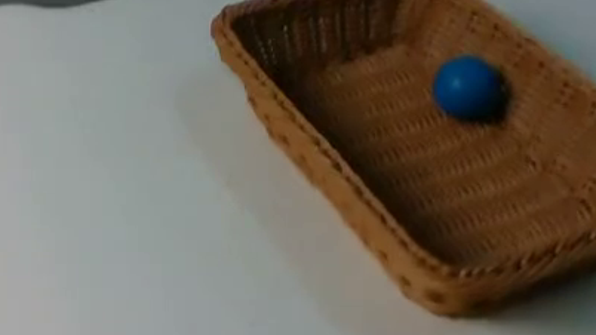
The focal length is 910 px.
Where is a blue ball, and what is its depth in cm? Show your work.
Location: (469, 85)
Edges: (433, 88), (504, 88)
Span in pixels = 504 - 433 = 71 px
True span ≈ 4.7 cm
Depth = focal length · true span / span in pixels = 910 · 4.7 / 71 = 60.2 cm
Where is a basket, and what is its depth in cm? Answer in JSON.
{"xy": [472, 211], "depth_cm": 58.1}
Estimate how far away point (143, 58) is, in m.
0.730
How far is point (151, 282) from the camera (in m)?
0.548
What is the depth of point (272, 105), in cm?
59.9
